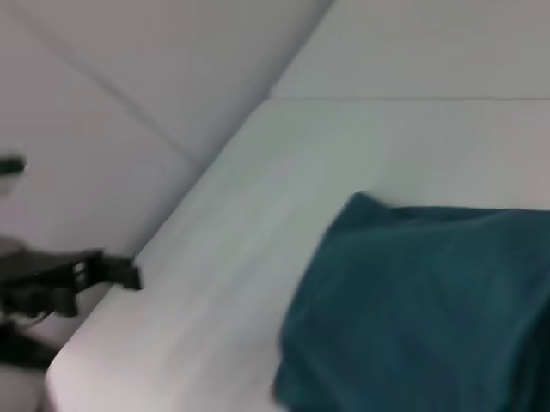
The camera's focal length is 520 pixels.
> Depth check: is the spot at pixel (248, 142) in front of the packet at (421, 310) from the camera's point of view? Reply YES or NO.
NO.
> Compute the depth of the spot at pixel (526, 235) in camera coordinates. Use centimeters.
I'd say 39.9 cm.
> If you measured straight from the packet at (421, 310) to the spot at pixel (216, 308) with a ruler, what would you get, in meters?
Roughly 0.276 m.
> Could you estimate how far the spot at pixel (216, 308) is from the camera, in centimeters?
61.8 cm.
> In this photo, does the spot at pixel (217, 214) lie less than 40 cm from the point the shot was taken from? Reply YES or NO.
NO.
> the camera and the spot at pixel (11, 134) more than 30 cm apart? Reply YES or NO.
YES.
